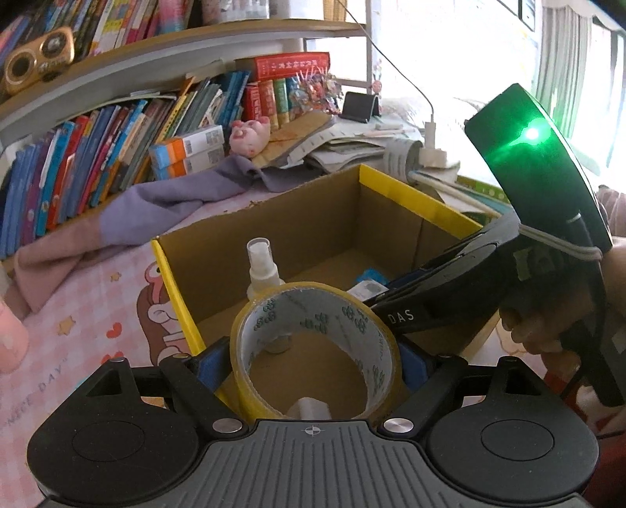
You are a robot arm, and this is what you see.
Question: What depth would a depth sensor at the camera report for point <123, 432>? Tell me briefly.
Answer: 49 mm from the camera.

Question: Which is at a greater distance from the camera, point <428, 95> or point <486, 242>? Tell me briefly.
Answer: Point <428, 95> is more distant.

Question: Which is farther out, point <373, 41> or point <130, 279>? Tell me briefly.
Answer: I think point <373, 41>.

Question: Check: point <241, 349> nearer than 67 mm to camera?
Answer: no

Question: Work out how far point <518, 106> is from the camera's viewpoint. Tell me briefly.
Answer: Point <518, 106> sits about 76 mm away.

